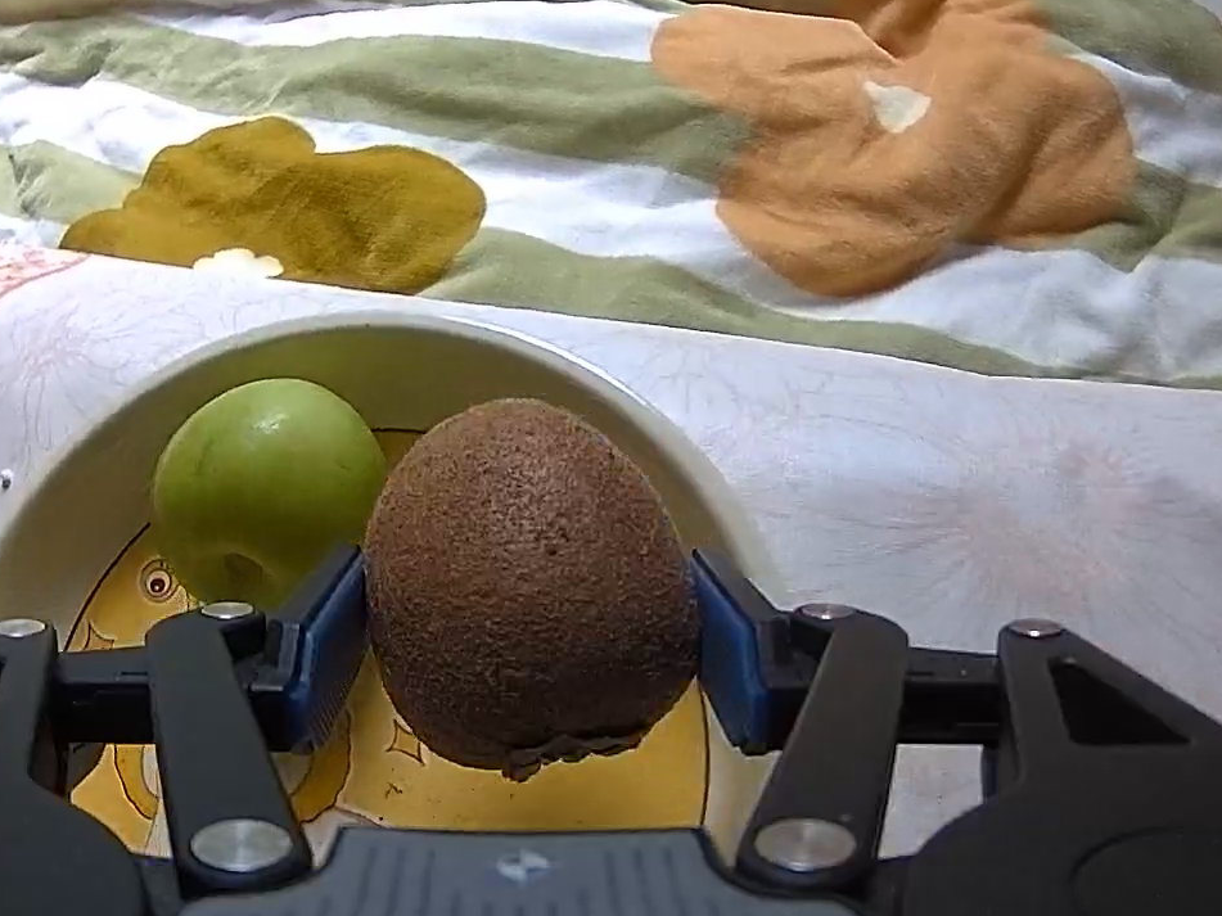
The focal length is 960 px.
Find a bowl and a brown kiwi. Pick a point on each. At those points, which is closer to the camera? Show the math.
Bowl: pixel (72, 562), depth ≈ 22.5 cm
Brown kiwi: pixel (530, 568), depth ≈ 11.5 cm
Depths: 11.5 < 22.5
Closer to the camera: brown kiwi
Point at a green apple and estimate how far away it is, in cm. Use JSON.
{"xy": [273, 474], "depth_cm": 19.0}
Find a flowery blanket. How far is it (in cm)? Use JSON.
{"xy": [965, 22], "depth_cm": 51.9}
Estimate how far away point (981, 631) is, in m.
0.19
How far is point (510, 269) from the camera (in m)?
0.49
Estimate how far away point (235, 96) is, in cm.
63.9
